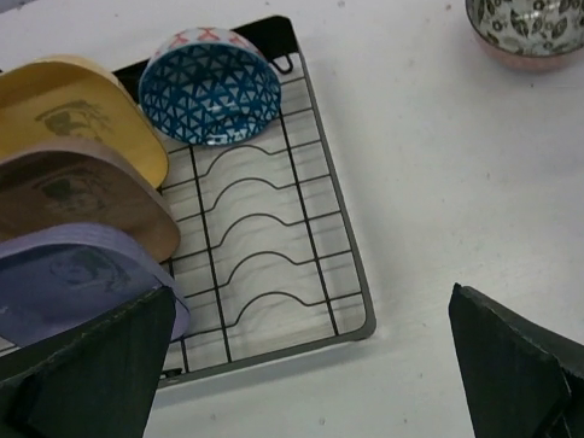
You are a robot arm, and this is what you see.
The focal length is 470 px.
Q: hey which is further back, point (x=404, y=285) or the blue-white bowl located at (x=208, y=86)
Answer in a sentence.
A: Looking at point (x=404, y=285) and the blue-white bowl located at (x=208, y=86), the one further back is the blue-white bowl located at (x=208, y=86).
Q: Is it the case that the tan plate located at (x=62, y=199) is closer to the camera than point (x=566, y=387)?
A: no
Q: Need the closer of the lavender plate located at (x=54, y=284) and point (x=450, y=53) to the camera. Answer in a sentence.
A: Between the lavender plate located at (x=54, y=284) and point (x=450, y=53), the one that comes first in depth is the lavender plate located at (x=54, y=284).
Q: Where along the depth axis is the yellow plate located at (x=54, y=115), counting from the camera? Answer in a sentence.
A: From where the picture was taken, the yellow plate located at (x=54, y=115) is about 41.5 centimetres away.
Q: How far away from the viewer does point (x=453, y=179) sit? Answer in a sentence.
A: Point (x=453, y=179) is at a depth of 40.1 centimetres.
